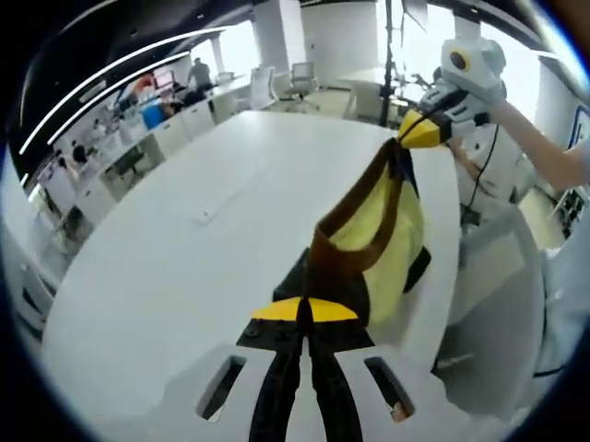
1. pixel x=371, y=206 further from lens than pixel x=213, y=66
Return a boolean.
false
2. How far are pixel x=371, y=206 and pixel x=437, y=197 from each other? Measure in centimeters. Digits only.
40.9
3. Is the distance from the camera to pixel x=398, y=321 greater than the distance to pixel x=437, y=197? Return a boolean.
false
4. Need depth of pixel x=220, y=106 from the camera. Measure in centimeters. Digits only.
248.3
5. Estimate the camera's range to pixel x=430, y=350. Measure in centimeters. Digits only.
21.3
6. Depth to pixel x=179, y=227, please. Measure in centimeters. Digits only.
46.0
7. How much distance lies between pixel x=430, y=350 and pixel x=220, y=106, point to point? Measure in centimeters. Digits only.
331.9
